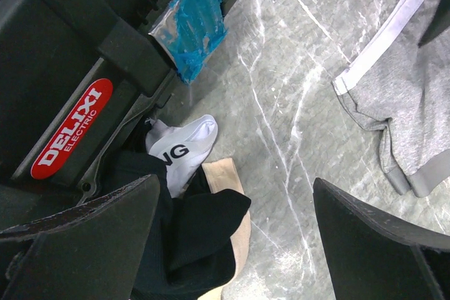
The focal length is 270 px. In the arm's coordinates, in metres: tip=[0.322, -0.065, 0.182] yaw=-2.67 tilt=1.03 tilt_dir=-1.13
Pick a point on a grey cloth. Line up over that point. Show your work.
Grey cloth: pixel (444, 134)
Spot straight below the gripper: (235, 186)
Error right in the image ≈ 0.264 m
Error up in the image ≈ 0.067 m
Image right, in the arm's axes = (cos(yaw), sin(yaw)) = (cos(-2.67), sin(-2.67)) = (-0.891, -0.454)
Image up, in the arm's axes = (-sin(yaw), cos(yaw)) = (0.454, -0.891)
Move = error right × image right + error up × image up = 0.264 × (-0.891, -0.454) + 0.067 × (0.454, -0.891) = (-0.205, -0.180) m
Goal = tip + move = (0.322, -0.065) + (-0.205, -0.180) = (0.117, -0.245) m
Distance to move = √((-0.205)² + (-0.180)²) = 0.273 m
Lined up before the move (within 0.02 m)? 0.273 ≥ 0.02, so no
